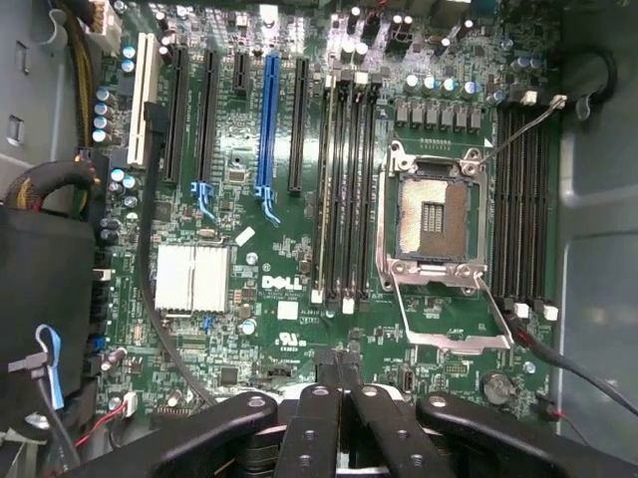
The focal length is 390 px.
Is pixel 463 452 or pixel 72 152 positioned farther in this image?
pixel 72 152

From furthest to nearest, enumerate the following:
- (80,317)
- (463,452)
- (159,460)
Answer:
1. (80,317)
2. (463,452)
3. (159,460)

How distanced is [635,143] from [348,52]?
0.597 feet

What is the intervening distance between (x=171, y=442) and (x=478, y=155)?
0.857ft

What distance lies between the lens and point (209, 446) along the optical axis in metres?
0.09

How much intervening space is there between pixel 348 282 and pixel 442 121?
12.8 centimetres

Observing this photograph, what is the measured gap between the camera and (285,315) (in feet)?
0.86

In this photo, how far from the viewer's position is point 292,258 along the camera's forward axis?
264 millimetres

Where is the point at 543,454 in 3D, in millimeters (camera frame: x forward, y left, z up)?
(80, -46, -43)

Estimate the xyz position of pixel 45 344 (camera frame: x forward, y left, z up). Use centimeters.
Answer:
(17.1, 12.0, -4.4)

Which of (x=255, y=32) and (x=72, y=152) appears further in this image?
(x=255, y=32)

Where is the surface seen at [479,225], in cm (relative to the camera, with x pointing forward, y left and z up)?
(27.2, -11.3, 1.3)

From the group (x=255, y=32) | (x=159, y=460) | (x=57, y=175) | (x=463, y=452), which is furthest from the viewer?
(x=255, y=32)

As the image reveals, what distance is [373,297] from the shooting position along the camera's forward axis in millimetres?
267

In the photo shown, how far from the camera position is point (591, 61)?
0.842 feet

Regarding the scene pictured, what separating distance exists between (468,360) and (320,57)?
0.23 meters

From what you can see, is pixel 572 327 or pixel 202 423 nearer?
pixel 202 423

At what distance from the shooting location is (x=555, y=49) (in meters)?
0.28

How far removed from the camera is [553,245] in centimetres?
27.5

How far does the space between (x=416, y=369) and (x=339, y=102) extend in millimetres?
190

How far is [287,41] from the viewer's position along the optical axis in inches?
10.66

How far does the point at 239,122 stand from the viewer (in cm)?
26.6

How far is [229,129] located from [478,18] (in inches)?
7.70
